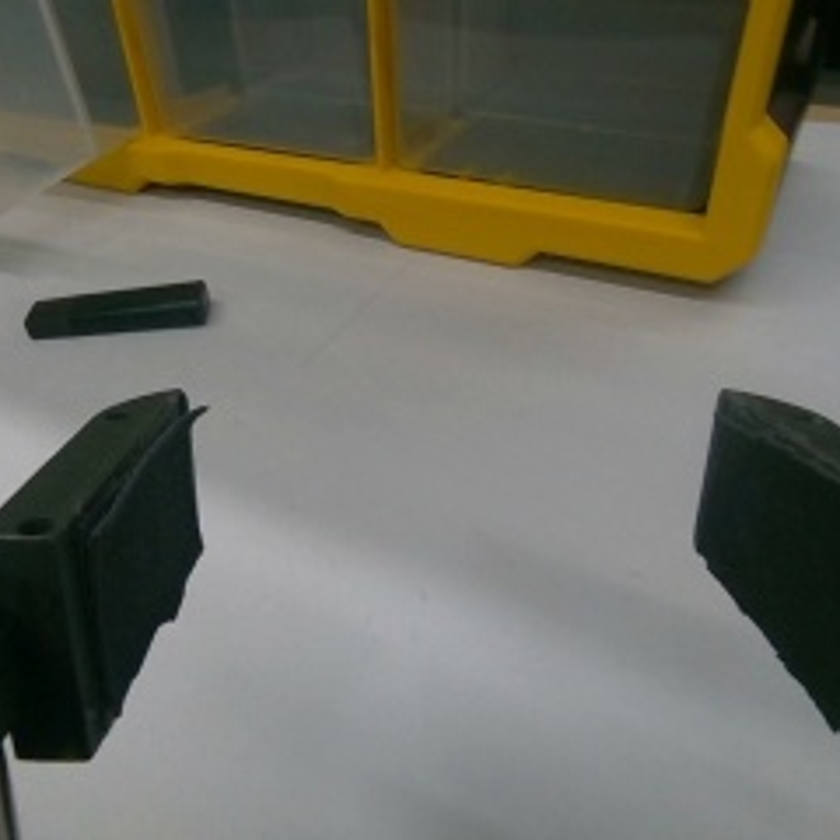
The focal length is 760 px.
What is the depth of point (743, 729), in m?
0.141
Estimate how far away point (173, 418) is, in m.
0.094
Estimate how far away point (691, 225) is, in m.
0.243
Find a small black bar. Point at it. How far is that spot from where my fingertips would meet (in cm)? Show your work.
Where the fingertips would meet: pixel (447, 464), depth ≈ 11.2 cm
Small black bar: pixel (159, 306), depth ≈ 25.5 cm
Ahead = object depth − fingertip depth = 25.5 − 11.2 = 14.3 cm
Right of the fingertips ≈ -8.5 cm
Down from the fingertips ≈ -4.5 cm
Straight-line distance = √(ahead² + right² + down²) = √(14.3² + (-8.5)² + (-4.5)²) = 17.2 cm
